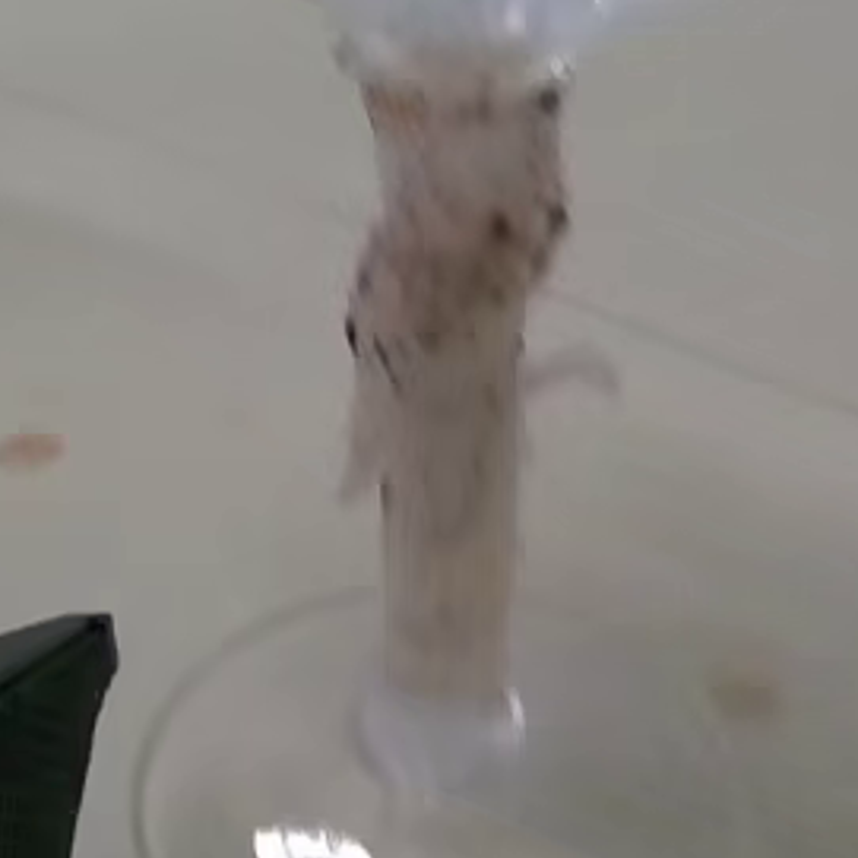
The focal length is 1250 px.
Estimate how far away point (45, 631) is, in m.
0.096
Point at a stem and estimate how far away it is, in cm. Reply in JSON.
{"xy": [470, 226], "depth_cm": 9.7}
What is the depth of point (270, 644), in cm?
16.8
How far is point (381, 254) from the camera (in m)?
0.102
